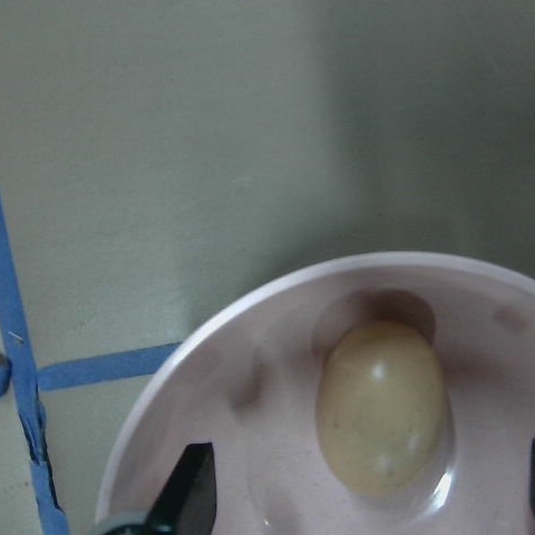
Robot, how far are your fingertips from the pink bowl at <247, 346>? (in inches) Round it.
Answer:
2 inches.
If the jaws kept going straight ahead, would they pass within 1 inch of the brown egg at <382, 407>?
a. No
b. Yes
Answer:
b
